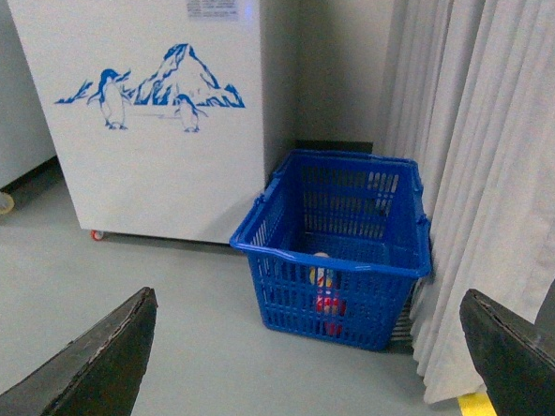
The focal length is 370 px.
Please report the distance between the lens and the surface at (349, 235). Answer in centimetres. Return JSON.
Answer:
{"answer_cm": 104.9}
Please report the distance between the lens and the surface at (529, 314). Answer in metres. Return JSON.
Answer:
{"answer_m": 0.480}
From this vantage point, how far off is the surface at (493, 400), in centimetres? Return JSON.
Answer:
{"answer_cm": 8.9}
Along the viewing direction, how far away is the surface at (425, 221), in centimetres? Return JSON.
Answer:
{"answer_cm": 67.2}
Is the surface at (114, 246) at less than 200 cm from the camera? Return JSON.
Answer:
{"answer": true}
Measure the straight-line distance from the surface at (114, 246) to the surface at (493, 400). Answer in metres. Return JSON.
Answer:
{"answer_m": 1.097}
